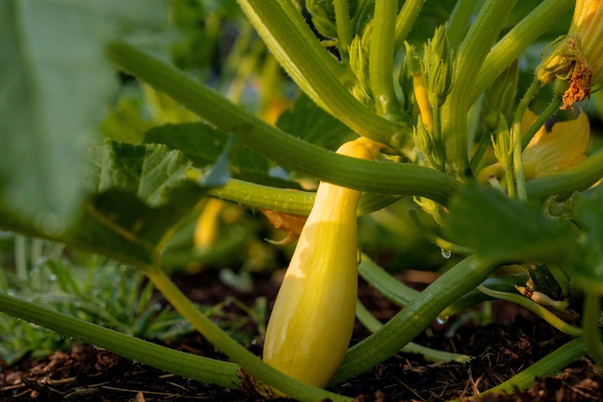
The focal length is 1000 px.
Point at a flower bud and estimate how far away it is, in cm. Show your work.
Location: (544, 149)
Edge pixels: (476, 175), (589, 133)
Apparent span = √((589 − 476)² + (175 − 133)²) = 121 px
Physical span ≈ 9.8 cm
Distance from the camera = focal length × physical span ÷ apparent span = 1000 × 9.8 ÷ 121 = 81.0 cm
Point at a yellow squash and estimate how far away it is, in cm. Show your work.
Location: (319, 286)
Edge pixels: (297, 378), (355, 140)
Apparent span = √((355 − 297)² + (378 − 140)²) = 245 px
Physical span ≈ 16.9 cm
Distance from the camera = focal length × physical span ÷ apparent span = 1000 × 16.9 ÷ 245 = 69.0 cm
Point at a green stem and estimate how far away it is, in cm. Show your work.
Location: (279, 139)
Edge pixels: (111, 59), (445, 203)
Apparent span = √((445 − 111)² + (203 − 59)²) = 364 px
Physical span ≈ 22.8 cm
Distance from the camera = focal length × physical span ÷ apparent span = 1000 × 22.8 ÷ 364 = 62.6 cm
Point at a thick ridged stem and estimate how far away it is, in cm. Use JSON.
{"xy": [98, 336], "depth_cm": 69.6}
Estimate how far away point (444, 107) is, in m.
0.717
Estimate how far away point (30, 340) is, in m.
1.014
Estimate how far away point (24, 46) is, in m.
0.513
